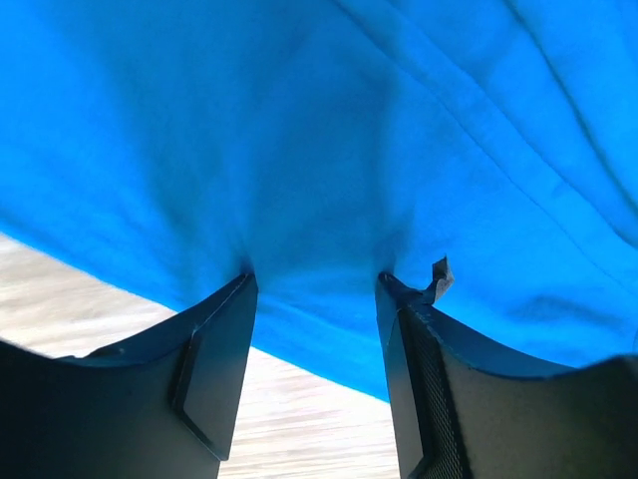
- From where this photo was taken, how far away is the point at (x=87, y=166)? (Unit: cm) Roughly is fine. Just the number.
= 12
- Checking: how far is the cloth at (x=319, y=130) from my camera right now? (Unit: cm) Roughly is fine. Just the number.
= 12
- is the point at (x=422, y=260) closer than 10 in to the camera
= Yep
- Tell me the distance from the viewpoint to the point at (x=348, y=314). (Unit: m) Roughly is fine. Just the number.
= 0.15
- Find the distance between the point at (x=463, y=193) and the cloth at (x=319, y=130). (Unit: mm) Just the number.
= 50
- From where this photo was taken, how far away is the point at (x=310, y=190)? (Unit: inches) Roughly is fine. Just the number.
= 5
